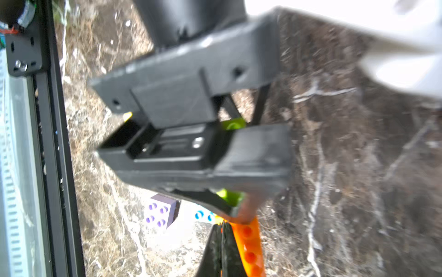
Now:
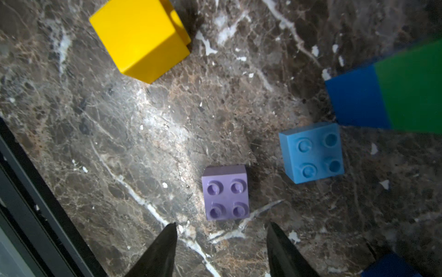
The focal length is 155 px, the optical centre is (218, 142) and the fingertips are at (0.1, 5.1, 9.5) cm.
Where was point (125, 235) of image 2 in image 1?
[101, 216]
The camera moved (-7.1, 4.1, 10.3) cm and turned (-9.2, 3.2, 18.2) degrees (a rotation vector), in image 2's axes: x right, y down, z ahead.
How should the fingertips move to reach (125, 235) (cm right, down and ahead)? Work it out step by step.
Same point in image 1: (101, 216)
Lens distortion: small
Corrected for the turn = (101, 216) rotated by (9.2, -3.2, -18.2) degrees = (121, 222)
Shift in y = 222 − 235 = -13 px
Pixels from centre = 222 − 142 = 80 px
Depth = (focal length × move down − pixels from centre × move ahead) / shift = (155 × 4.1 − 80 × 10.3) / (-13) = (635.5 − 824) / (-13) = -188.5 / (-13) = 14.5 cm
Right of the camera ≈ -8.7 cm
Down from the camera ≈ 8.1 cm
Offset = (right, down, depth) − fingertips = (-8.7, 8.1, 14.5) − (0.1, 5.1, 9.5) = (-8.8, 3.0, 5.0) cm
Between the fingers? no
